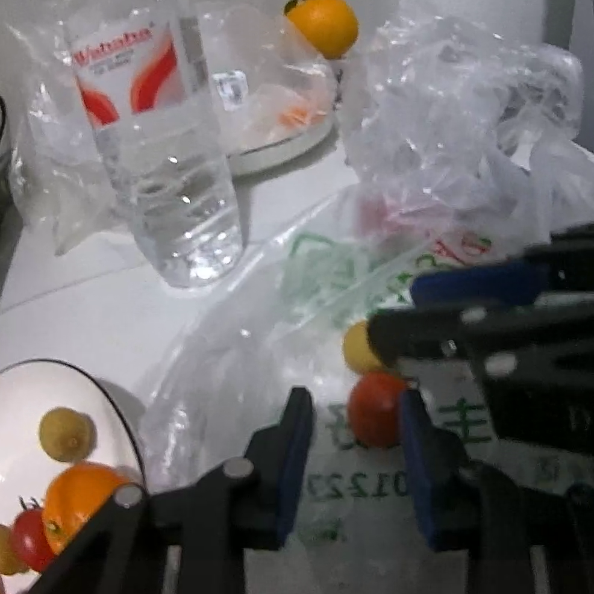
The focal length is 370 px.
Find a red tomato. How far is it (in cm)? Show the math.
Location: (373, 402)
Edges: (370, 446), (380, 371)
Size in pixels = sqrt((380 - 370)**2 + (446 - 371)**2) = 76 px
Physical size ~ 3.0 cm
Depth = focal length * physical size / size in pixels = 370 * 3.0 / 76 = 14.6 cm
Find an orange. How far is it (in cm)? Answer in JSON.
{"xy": [76, 494], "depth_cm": 8.3}
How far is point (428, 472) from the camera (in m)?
0.080
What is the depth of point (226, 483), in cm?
7.2
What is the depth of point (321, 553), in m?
0.114
